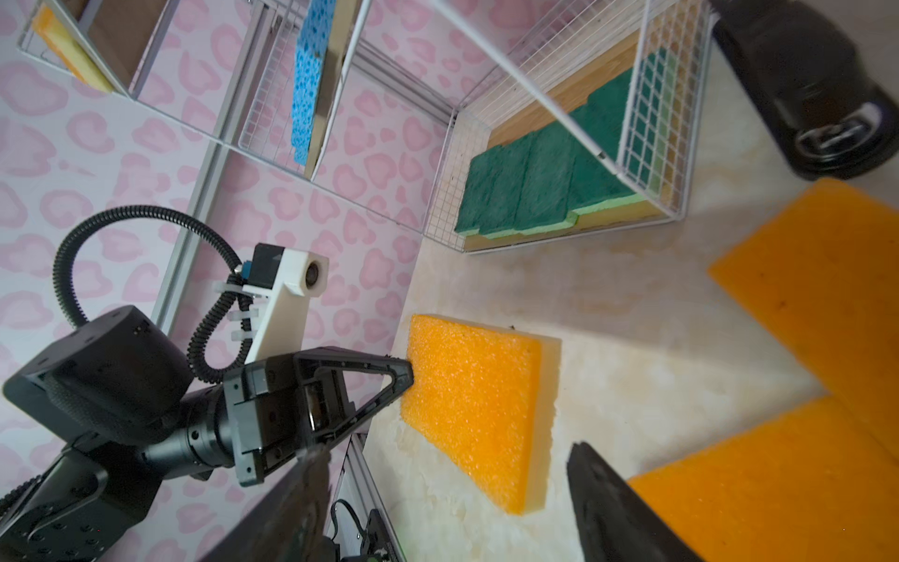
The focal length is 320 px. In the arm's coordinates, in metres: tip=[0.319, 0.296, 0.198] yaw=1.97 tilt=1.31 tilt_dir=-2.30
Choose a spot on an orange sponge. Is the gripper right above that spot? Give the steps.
Orange sponge: at (469, 403)
Where the gripper would land: (711, 480)
Gap right in the image ≈ -0.049 m
Gap up in the image ≈ 0.033 m
Image right, in the arm's axes = (cos(yaw), sin(yaw)) = (cos(1.97), sin(1.97)) = (-0.389, 0.921)
Image up, in the arm's axes = (-sin(yaw), cos(yaw)) = (-0.921, -0.389)
Move = gap right × image right + gap up × image up = -0.049 × (-0.389, 0.921) + 0.033 × (-0.921, -0.389) = (-0.011, -0.058) m
New position = tip + move = (0.319, 0.296) + (-0.011, -0.058) = (0.308, 0.238) m
Distance to move = √((-0.011)² + (-0.058)²) = 0.059 m
Lined up (within 0.02 m)? 0.059 ≥ 0.02, so no
